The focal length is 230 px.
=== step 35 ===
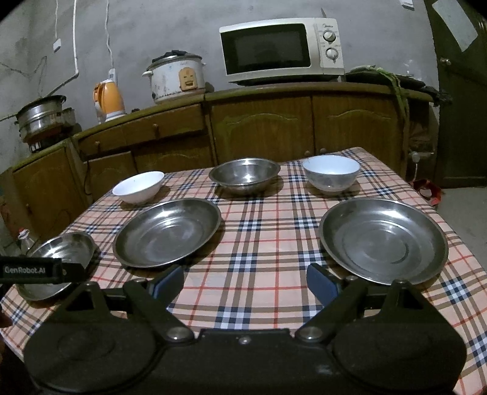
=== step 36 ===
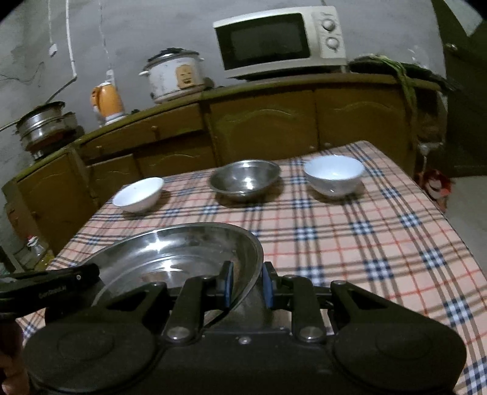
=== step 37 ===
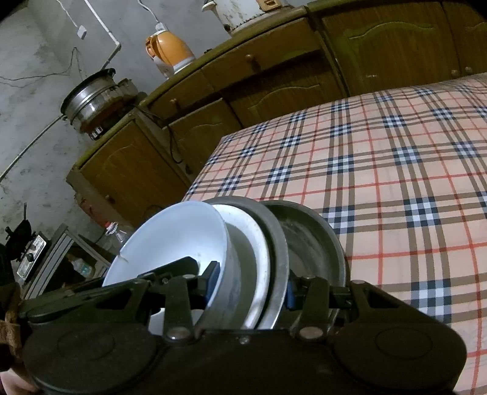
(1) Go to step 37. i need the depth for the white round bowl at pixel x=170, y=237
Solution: As far as I can tell, the white round bowl at pixel x=170, y=237 is 0.18 meters from the camera.
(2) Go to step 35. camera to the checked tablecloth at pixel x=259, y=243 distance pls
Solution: Along the camera's viewing axis, the checked tablecloth at pixel x=259, y=243 is 0.36 meters out.
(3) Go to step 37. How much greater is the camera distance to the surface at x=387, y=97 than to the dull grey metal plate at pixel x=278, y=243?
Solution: The depth gap between the dull grey metal plate at pixel x=278, y=243 and the farther surface at x=387, y=97 is 0.23 meters.
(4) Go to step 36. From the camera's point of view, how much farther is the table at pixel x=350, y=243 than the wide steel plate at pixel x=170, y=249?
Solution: The extra depth of the table at pixel x=350, y=243 over the wide steel plate at pixel x=170, y=249 is 0.11 meters.
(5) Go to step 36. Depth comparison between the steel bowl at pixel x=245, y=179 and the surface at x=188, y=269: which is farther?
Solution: Of the steel bowl at pixel x=245, y=179 and the surface at x=188, y=269, the one sitting further away is the steel bowl at pixel x=245, y=179.
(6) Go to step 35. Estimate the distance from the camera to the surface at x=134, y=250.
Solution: The depth of the surface at x=134, y=250 is 0.38 meters.
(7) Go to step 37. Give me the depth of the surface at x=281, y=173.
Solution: The camera's distance to the surface at x=281, y=173 comes out to 0.36 meters.
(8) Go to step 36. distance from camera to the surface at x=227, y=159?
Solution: The surface at x=227, y=159 is at a depth of 0.85 meters.
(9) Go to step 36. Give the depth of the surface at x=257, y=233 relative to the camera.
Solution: The depth of the surface at x=257, y=233 is 0.41 meters.
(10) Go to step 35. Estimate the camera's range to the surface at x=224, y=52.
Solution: The surface at x=224, y=52 appears at a camera distance of 0.72 meters.
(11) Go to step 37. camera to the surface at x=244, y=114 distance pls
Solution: In camera coordinates, the surface at x=244, y=114 has a depth of 0.74 meters.
